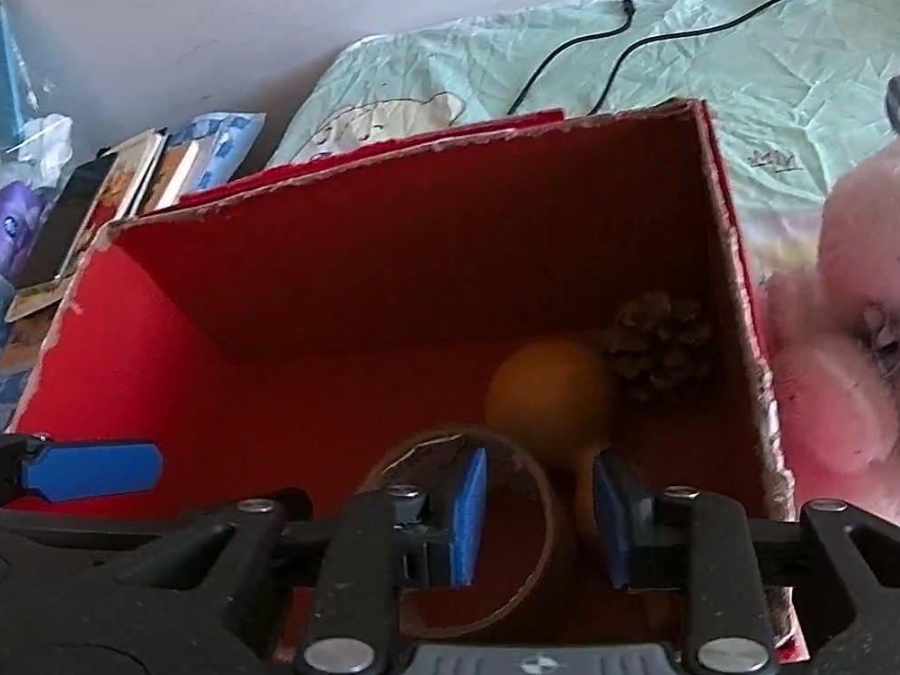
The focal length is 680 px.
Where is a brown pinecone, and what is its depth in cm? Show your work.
Pixel: (659, 345)
Opposite edges: (637, 298), (684, 396)
Size in pixels = sqrt((684 - 637)**2 + (396 - 298)**2) = 109 px
Real size ~ 4.9 cm
Depth = focal length * real size / size in pixels = 680 * 4.9 / 109 = 30.6 cm
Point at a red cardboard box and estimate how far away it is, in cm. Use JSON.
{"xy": [319, 312], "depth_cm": 33.9}
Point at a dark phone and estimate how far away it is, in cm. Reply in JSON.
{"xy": [59, 228], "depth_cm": 53.0}
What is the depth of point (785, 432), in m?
0.196
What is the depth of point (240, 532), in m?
0.078
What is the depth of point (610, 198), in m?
0.270
